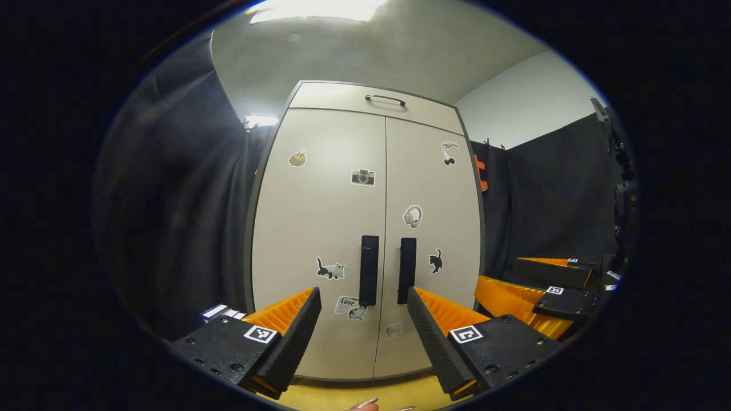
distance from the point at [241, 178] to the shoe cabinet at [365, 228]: 36 inches.
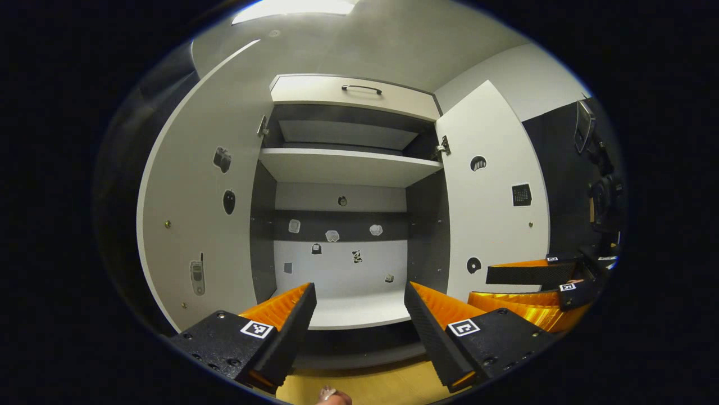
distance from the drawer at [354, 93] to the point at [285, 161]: 11 inches.
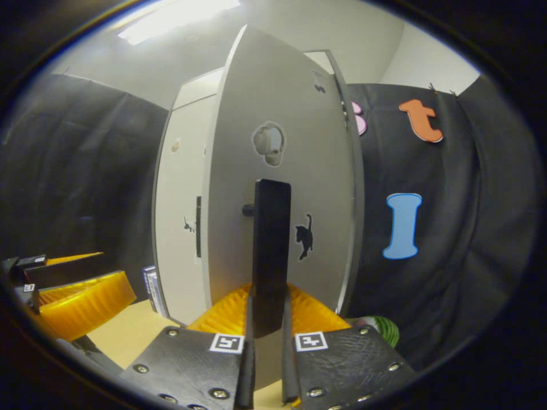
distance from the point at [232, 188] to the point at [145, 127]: 46 inches.
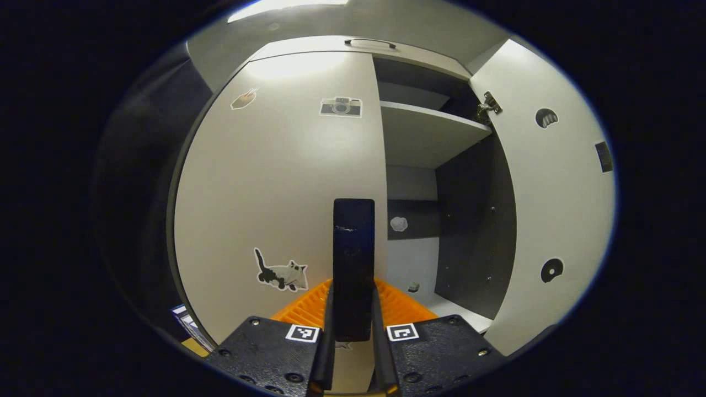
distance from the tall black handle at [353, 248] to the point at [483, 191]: 13 inches.
